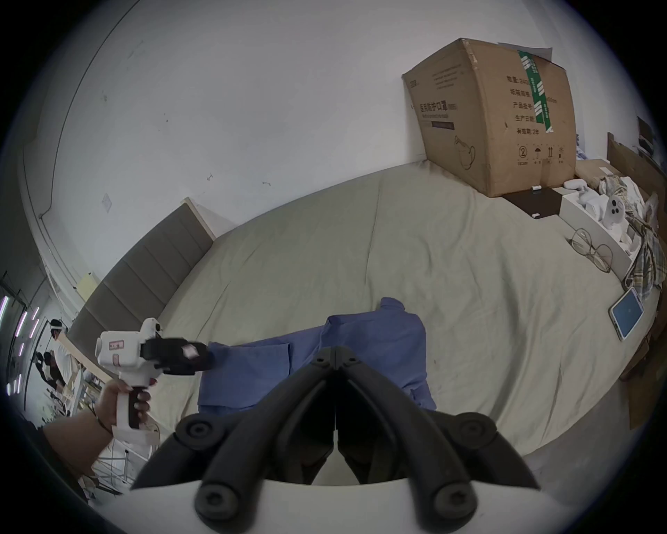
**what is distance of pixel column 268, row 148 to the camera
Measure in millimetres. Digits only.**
934

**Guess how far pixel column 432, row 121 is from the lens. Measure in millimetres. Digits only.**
648

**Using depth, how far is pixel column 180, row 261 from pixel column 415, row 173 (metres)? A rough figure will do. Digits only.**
1.36

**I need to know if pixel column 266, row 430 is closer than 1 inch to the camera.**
nope

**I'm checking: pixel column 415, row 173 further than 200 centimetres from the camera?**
nope

